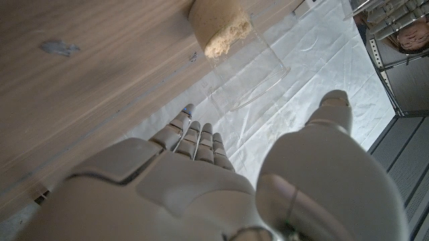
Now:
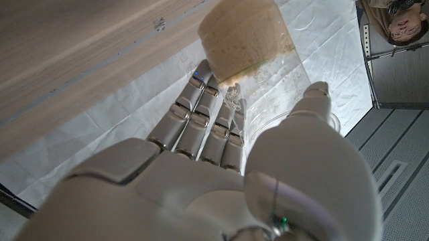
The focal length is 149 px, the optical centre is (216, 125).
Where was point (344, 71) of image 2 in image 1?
[356, 82]
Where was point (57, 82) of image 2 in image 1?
[123, 104]
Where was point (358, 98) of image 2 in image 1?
[378, 107]
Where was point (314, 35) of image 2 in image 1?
[320, 53]
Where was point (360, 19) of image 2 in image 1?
[364, 35]
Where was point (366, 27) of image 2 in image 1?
[372, 41]
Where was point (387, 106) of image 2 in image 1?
[415, 114]
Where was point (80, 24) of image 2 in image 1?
[151, 59]
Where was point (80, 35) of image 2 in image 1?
[148, 67]
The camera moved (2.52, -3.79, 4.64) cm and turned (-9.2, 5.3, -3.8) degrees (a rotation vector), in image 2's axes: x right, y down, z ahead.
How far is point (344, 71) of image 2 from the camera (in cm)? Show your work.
Match in image 1: (356, 82)
Lens distortion: small
Without the rotation = (356, 82) rotated by (9.2, -5.3, 3.8) degrees = (342, 68)
Shift in y = 68 - 71 = -3 px, too small to triangulate
Depth ≈ 82.2 cm
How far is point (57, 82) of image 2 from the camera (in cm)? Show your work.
Match in image 1: (123, 104)
Lens distortion: small
Without the rotation = (123, 104) rotated by (9.2, -5.3, 3.8) degrees = (101, 69)
Shift in x = 101 - 57 = 44 px
Pixels from centre = 101 - 216 = -115 px
Depth = (focal length · move right - pixels from centre · move ahead) / shift = (149 · 2.52 - (-115) · 4.64) / 44 = (375.48 - (-533.6)) / 44 = 909.08 / 44 = 20.7 cm
